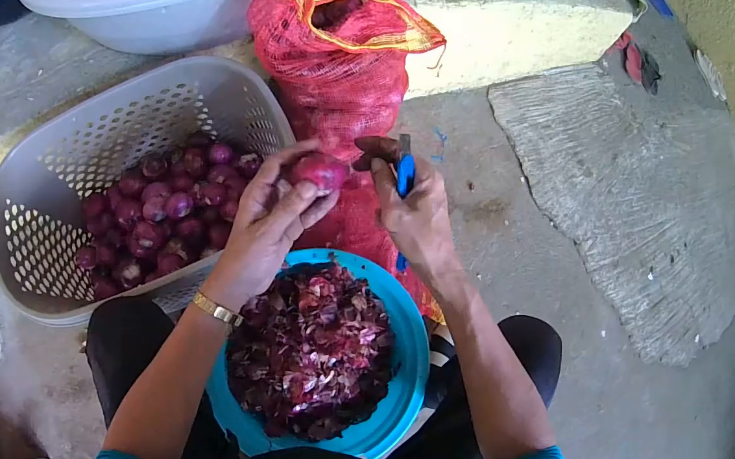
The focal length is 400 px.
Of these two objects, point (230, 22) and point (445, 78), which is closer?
point (230, 22)

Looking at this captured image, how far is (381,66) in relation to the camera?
0.538 metres

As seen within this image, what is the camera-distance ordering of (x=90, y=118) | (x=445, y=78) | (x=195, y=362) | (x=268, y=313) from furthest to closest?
(x=445, y=78), (x=268, y=313), (x=90, y=118), (x=195, y=362)

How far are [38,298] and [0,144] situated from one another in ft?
1.034

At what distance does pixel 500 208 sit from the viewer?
1.008 m

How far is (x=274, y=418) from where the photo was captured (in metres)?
0.671

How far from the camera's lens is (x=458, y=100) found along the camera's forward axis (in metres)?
1.083

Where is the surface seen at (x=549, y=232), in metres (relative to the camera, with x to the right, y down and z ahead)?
(0.508, -0.003, 1.031)

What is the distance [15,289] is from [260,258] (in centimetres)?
37.9

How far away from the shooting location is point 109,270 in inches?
24.10

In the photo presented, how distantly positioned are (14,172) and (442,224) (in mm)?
590

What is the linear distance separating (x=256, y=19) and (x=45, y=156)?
40.1 cm

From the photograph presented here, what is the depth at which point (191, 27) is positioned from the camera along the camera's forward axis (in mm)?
485

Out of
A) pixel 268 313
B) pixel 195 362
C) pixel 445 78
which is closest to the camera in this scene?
pixel 195 362

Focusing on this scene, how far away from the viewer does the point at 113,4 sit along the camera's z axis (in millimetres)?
363

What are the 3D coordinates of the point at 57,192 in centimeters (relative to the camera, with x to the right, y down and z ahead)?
(-52.7, -8.0, 54.3)

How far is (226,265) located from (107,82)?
46.0 centimetres

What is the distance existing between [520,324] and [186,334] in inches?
13.92

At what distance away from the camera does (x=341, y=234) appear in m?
0.838

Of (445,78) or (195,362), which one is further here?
(445,78)

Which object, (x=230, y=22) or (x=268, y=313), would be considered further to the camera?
(x=268, y=313)

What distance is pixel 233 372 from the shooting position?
667 millimetres

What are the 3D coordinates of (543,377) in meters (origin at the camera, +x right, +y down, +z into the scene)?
(0.198, 0.150, 0.383)
